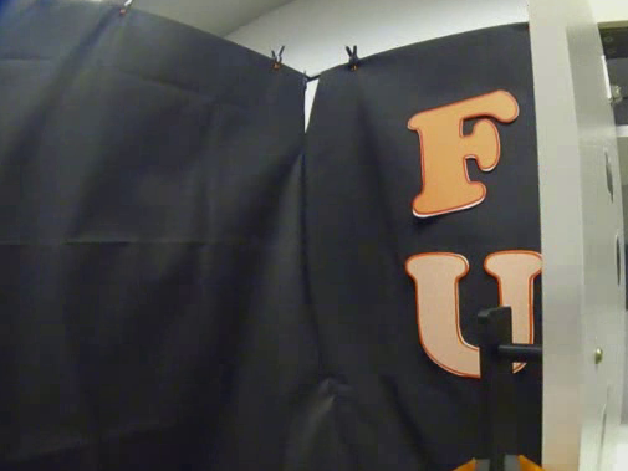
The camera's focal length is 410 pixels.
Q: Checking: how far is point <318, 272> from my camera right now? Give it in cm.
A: 79.4 centimeters, roughly.
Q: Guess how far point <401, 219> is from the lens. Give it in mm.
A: About 693 millimeters.
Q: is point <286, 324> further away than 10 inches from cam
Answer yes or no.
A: Yes
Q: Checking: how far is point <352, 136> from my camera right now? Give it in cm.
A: 74.0 centimeters.
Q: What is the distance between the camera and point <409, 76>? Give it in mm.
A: The camera is 666 millimeters from point <409, 76>.
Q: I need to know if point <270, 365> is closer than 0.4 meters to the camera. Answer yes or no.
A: No
